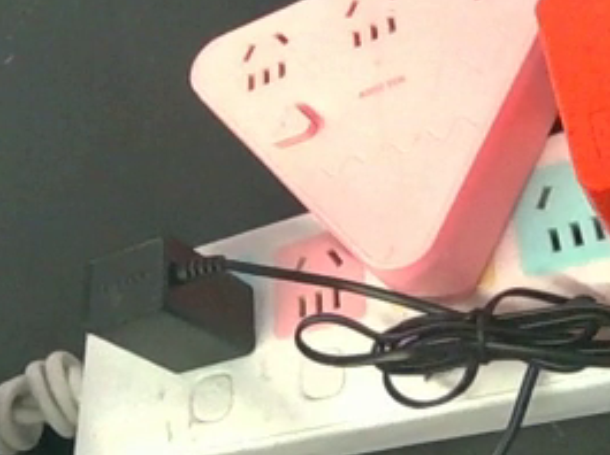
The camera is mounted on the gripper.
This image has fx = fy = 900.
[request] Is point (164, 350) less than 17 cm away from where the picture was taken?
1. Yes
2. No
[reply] 2
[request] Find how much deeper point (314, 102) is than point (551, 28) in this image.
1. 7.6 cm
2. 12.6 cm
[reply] 1
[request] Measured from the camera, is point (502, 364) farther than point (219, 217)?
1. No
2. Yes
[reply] 1
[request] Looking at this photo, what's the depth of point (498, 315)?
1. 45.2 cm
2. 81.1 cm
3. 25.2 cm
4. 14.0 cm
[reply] 3
